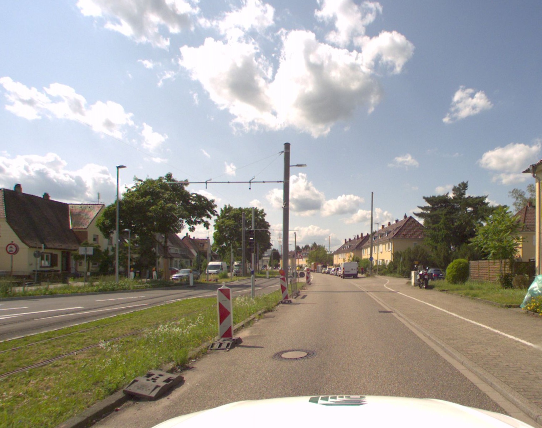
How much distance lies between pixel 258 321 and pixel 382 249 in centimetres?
5582

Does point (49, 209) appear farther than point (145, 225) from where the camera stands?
Yes

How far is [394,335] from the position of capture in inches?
277

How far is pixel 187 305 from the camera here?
15.8m

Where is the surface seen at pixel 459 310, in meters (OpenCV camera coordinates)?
(6.31, 3.11, 10.34)

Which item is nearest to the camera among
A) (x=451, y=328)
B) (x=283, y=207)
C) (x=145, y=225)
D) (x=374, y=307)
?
(x=451, y=328)

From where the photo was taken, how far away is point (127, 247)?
49.7 metres

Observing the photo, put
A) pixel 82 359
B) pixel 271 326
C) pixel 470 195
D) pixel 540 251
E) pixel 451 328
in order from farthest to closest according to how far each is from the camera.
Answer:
pixel 470 195 → pixel 540 251 → pixel 271 326 → pixel 451 328 → pixel 82 359

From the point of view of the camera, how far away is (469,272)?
24.9 meters

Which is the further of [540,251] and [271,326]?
[540,251]

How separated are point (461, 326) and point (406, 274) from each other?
37740 mm

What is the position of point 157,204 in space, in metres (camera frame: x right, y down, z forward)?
(-8.86, -0.58, 30.92)

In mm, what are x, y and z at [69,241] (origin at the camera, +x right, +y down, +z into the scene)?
(-22523, 3488, 44864)

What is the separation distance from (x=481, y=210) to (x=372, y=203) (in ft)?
52.6

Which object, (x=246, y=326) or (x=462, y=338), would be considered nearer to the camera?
(x=462, y=338)

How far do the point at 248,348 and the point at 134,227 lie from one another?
1169 inches

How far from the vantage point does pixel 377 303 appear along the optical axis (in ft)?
44.5

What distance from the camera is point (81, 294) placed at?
2261cm

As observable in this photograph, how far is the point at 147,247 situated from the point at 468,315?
4518 cm

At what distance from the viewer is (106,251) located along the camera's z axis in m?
50.1

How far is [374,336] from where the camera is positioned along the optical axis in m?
6.94

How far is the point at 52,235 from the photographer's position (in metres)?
42.8

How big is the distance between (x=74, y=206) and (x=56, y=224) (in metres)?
5.35
